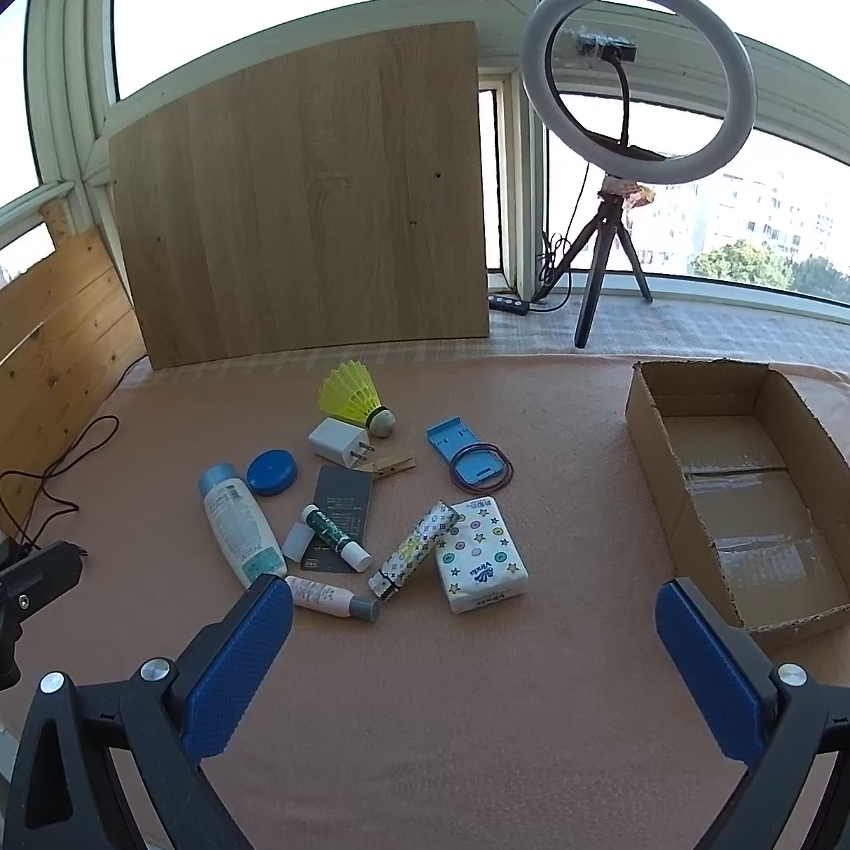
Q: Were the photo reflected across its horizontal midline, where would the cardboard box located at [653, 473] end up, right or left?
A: right
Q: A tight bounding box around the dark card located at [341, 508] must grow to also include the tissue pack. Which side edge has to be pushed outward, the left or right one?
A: right
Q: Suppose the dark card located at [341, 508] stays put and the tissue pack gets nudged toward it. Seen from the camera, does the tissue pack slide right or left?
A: left
